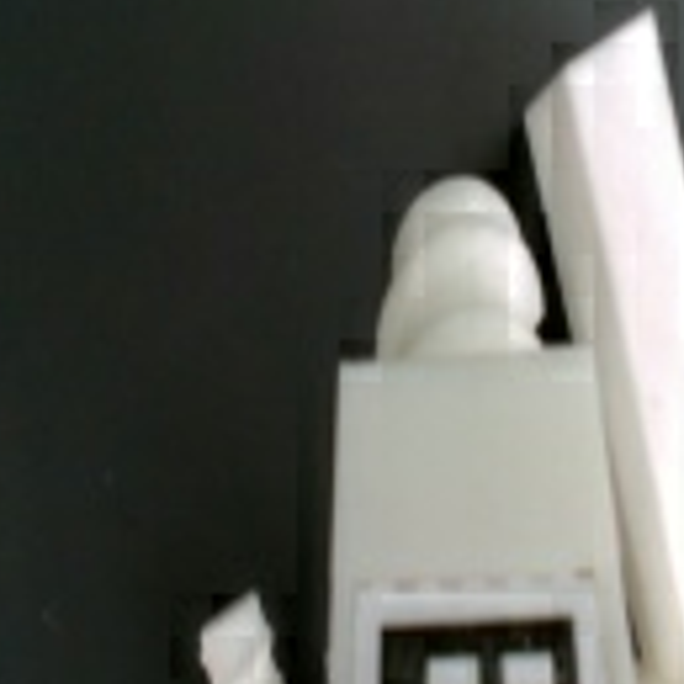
The scene depth at the flat white panel at 660,373 is 0.168 metres.
Looking through the camera, the spot at pixel 681,177 is about 0.169 metres away.
The spot at pixel 18,591 is at a depth of 0.186 metres.
Relative to the camera, the spot at pixel 241,352 sits at a depth of 0.190 metres.
